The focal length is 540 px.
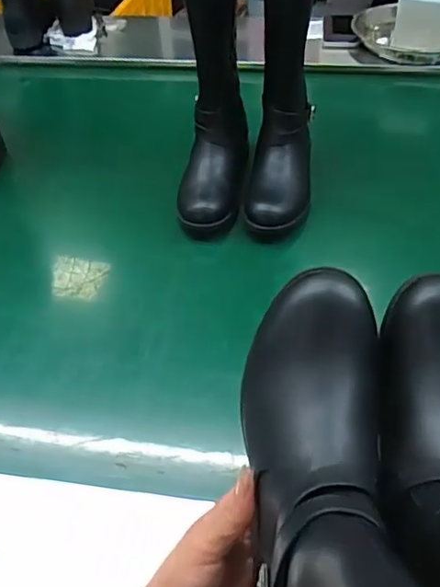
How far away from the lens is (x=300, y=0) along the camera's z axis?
0.600m

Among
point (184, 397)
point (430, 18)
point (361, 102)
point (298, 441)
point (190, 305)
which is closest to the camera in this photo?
point (298, 441)

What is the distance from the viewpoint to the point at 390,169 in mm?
918

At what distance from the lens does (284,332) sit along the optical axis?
346 millimetres

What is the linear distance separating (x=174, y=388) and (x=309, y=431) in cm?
28.7

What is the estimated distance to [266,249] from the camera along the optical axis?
0.704m

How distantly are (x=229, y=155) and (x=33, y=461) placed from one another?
18.32 inches

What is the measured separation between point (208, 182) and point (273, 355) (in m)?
0.437

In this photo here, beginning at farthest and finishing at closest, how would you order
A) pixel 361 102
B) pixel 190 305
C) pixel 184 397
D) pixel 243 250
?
1. pixel 361 102
2. pixel 243 250
3. pixel 190 305
4. pixel 184 397

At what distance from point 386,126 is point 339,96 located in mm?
124

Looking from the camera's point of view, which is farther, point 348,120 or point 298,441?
point 348,120

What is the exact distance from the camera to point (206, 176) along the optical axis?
734 mm

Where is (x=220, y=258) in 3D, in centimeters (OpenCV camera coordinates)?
(0.0, -4.6, 69.2)

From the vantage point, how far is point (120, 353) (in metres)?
0.597

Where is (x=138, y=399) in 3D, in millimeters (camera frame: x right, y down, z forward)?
(-85, 110, 571)

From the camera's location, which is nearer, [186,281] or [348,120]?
[186,281]

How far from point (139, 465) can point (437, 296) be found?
0.314 m

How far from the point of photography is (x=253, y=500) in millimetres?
321

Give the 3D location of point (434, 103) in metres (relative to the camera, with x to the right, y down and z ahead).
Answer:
(0.452, -0.401, 1.107)

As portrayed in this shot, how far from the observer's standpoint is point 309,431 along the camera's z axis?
31.1 cm

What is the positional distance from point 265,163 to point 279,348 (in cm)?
43.2

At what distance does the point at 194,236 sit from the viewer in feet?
2.346

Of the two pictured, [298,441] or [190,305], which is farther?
[190,305]
